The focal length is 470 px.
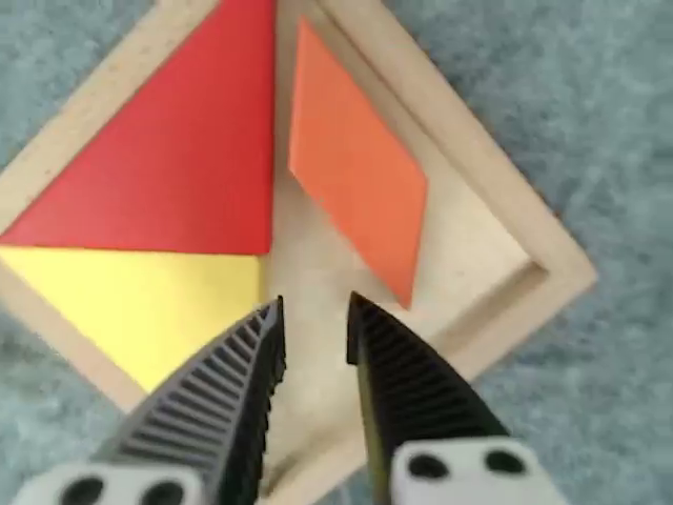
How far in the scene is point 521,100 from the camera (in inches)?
5.01

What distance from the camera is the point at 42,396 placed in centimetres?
14.2

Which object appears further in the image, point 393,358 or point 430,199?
point 430,199

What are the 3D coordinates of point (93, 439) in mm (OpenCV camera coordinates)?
(-73, 56, 144)

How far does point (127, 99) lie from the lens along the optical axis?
120mm

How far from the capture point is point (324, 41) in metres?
0.120

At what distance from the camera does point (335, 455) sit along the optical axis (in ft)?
0.468

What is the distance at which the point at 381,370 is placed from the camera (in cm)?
9.8

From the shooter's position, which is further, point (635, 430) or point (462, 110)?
point (635, 430)

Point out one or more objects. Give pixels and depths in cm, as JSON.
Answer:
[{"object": "red triangle", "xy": [180, 157], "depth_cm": 12.2}, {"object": "orange parallelogram", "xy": [358, 174], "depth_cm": 12.2}, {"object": "yellow triangle", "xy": [138, 306], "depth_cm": 12.9}, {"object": "square wooden tray", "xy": [531, 277], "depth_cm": 13.3}]

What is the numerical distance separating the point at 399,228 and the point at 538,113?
0.159 ft

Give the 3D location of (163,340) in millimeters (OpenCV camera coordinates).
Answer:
(-47, 24, 131)

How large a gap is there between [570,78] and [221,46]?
0.091 metres

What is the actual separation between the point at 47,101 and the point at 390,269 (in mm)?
102

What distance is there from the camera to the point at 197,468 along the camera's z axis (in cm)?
7.5

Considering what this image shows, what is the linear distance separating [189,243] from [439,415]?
0.250ft

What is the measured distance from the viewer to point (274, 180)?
12.9 cm

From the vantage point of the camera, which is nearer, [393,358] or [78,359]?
[393,358]
